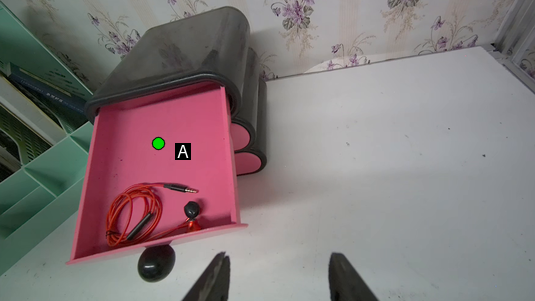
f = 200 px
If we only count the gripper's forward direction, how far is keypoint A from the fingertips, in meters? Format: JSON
{"estimate_m": 0.170}
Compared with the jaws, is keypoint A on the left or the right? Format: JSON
{"estimate": "left"}
